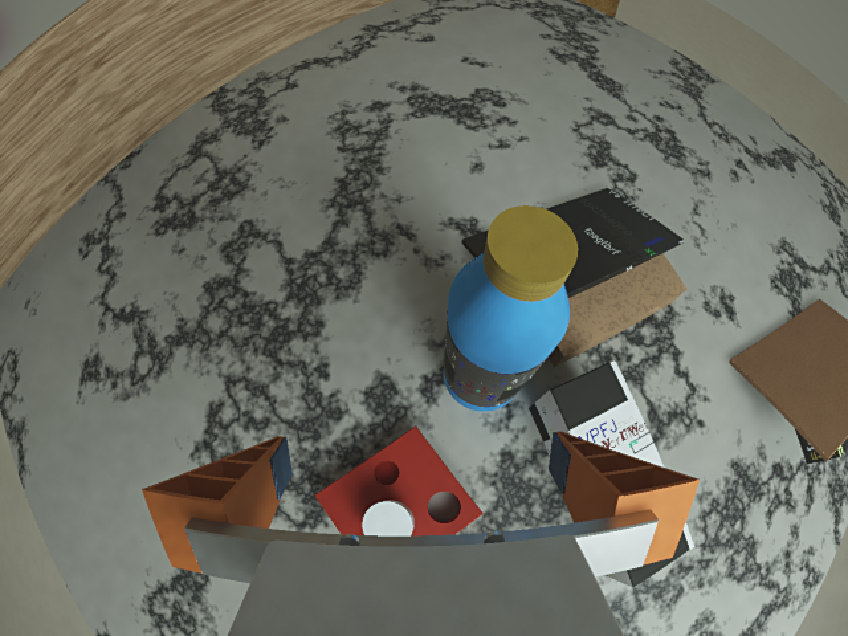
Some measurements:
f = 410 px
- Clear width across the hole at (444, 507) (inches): 0.8
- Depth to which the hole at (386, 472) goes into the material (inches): 0.3
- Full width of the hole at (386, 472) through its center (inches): 0.6
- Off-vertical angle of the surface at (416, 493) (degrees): 90
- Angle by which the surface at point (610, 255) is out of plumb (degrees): 68
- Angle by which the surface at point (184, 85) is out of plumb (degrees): 0
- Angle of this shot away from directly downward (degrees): 24
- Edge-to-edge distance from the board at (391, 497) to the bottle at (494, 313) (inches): 1.2
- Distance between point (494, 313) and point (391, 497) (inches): 5.3
